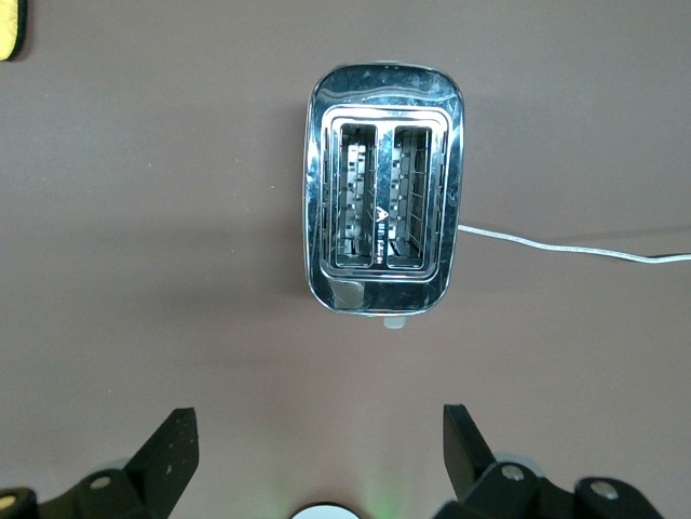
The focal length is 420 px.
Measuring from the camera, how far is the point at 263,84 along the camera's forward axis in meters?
0.554

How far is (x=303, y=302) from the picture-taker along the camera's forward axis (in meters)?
0.621

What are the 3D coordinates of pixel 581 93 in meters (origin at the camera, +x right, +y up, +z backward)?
(0.312, 0.224, -0.554)

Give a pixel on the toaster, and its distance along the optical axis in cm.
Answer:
(383, 200), 41.1 cm

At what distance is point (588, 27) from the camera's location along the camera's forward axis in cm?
53.6

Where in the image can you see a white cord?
(572, 249)

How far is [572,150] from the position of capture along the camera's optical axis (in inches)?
22.46

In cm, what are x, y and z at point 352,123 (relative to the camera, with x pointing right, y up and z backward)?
(0.4, 13.0, -39.6)

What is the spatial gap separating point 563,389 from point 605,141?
1.233 feet

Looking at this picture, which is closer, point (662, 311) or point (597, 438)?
point (662, 311)

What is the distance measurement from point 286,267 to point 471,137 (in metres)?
0.315

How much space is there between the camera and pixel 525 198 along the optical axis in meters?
0.585

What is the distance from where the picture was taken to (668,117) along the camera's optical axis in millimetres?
560

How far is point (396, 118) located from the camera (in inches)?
15.49

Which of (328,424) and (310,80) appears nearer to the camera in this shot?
(310,80)

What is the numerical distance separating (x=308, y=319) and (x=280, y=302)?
0.049 metres

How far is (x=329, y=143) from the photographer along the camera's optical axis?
399mm

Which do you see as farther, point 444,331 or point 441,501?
point 441,501

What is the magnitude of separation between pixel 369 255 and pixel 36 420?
0.626 meters
